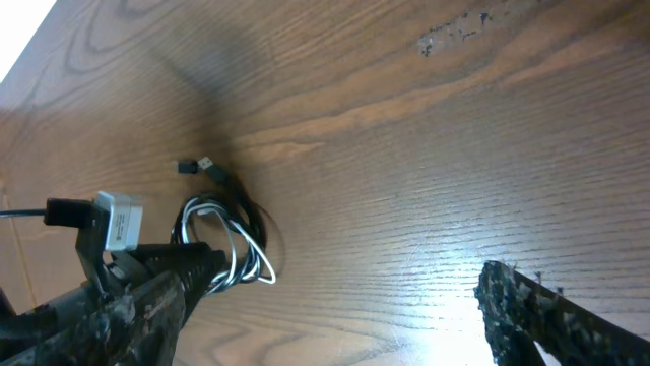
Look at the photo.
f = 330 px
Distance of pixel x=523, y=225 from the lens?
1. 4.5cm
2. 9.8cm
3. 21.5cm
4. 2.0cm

3

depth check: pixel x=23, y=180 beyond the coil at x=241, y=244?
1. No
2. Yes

2

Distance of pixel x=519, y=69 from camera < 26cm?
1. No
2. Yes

2

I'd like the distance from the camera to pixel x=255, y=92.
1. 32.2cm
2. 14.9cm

1

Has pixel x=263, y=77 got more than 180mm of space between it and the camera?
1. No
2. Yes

2

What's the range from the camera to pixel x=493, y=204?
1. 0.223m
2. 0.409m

1

